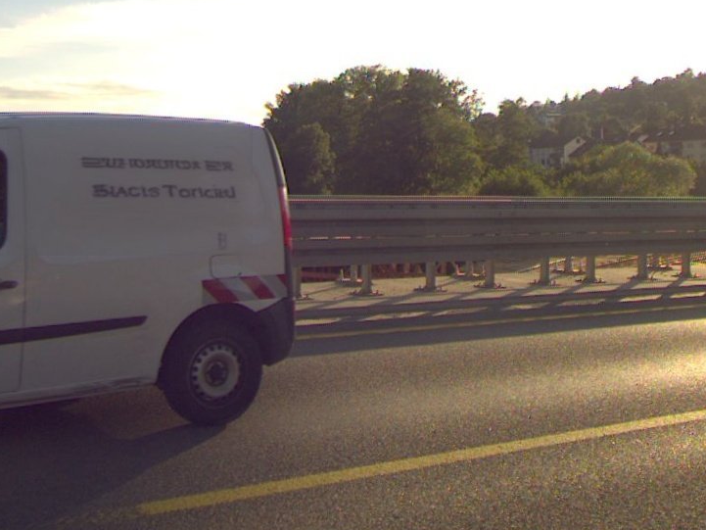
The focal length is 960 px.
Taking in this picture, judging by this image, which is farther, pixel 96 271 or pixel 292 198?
pixel 292 198

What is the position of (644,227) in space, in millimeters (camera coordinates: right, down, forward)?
(4205, -540, 14395)

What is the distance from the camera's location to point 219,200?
5756 millimetres

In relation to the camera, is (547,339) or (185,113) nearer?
(185,113)

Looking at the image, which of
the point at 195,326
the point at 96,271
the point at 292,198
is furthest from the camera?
the point at 292,198

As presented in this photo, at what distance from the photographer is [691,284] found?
44.4 ft

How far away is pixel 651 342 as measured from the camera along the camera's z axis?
8996mm

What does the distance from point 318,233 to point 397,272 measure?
27.3 inches

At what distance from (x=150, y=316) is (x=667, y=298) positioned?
8.12 meters

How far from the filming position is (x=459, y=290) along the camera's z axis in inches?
462

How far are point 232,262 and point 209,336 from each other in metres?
0.45

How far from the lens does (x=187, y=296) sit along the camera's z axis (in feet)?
18.5

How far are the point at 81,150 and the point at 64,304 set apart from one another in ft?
2.77

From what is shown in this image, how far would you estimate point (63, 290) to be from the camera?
16.9 feet

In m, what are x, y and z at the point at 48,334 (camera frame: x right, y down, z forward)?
(-1.65, 0.36, 5.16)

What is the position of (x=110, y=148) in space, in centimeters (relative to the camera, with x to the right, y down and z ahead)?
(-141, -64, 545)

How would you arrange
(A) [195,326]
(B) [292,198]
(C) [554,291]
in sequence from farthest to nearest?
(C) [554,291] > (B) [292,198] > (A) [195,326]

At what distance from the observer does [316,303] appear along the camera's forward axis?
20.2 feet

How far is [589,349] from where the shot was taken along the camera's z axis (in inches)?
332

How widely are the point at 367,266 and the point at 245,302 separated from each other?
3.04ft

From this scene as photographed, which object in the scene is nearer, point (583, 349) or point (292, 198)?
point (292, 198)

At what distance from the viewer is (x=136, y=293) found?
5409 millimetres

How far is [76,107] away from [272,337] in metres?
1.80
